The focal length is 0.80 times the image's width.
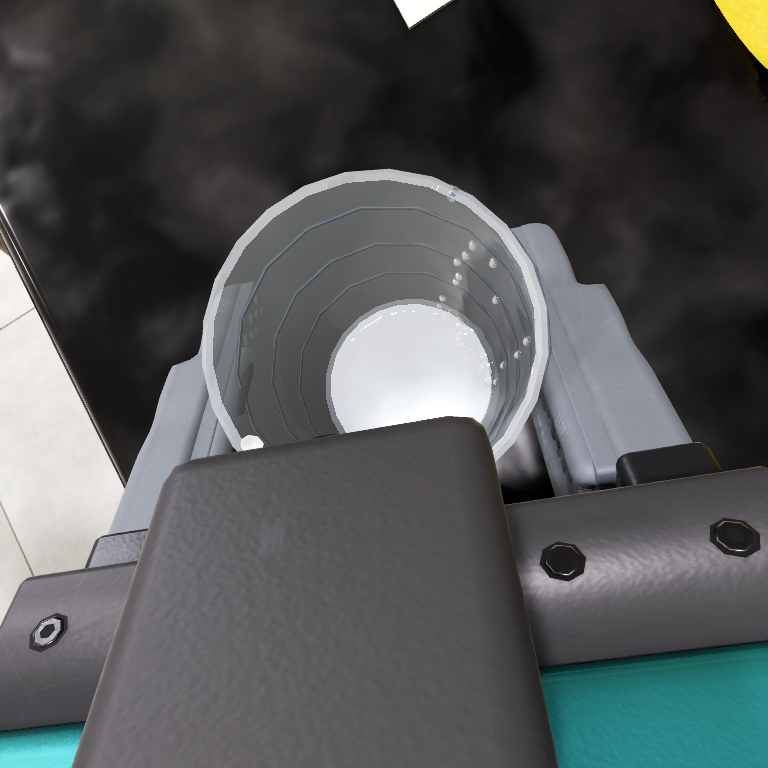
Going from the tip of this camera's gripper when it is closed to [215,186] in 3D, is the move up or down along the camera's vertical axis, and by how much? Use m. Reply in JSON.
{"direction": "up", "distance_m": 0.047}

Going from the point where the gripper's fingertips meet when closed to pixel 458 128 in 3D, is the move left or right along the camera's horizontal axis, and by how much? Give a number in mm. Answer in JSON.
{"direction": "right", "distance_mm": 23}

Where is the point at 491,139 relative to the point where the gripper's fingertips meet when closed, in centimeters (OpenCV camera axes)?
(3.4, -5.9, 4.4)

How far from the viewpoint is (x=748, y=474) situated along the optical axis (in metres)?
0.070

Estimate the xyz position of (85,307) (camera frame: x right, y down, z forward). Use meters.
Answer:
(-0.103, -0.026, 0.214)

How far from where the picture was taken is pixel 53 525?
121.9 cm

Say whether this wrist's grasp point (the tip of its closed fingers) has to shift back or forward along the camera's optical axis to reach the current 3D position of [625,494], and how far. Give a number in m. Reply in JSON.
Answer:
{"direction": "back", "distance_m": 0.085}

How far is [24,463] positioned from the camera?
124.3cm

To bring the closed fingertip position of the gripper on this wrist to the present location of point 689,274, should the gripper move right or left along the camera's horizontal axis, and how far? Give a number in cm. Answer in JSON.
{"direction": "right", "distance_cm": 9.1}

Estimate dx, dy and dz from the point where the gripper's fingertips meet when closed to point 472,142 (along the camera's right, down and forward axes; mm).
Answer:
(27, -58, 45)

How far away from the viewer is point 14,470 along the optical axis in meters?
1.244

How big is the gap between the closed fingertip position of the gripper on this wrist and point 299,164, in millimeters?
80

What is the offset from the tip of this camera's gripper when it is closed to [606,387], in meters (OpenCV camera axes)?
(0.034, 0.021, -0.059)

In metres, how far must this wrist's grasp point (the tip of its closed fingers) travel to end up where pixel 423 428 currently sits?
0.104

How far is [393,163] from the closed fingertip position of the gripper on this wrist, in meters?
0.071

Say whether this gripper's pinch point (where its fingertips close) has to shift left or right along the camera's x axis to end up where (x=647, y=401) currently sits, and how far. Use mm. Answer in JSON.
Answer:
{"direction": "right", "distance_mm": 39}

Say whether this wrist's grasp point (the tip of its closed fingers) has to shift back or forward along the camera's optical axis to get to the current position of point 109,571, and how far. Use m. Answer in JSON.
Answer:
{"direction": "back", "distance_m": 0.077}

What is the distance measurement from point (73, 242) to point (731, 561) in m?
0.222
